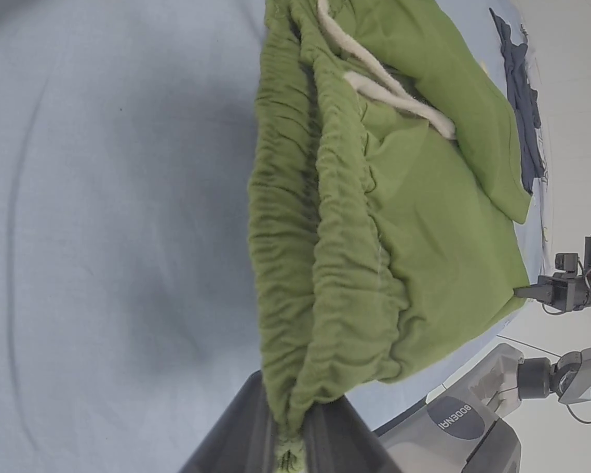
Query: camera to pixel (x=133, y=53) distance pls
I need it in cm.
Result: 9.0 centimetres.
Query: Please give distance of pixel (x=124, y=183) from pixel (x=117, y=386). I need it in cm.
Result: 8.5 centimetres.
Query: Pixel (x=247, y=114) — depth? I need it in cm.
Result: 12.4 centimetres.
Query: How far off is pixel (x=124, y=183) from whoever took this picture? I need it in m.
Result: 0.094 metres.
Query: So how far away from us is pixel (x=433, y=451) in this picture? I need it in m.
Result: 0.205 metres.
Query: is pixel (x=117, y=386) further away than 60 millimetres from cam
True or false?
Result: True.
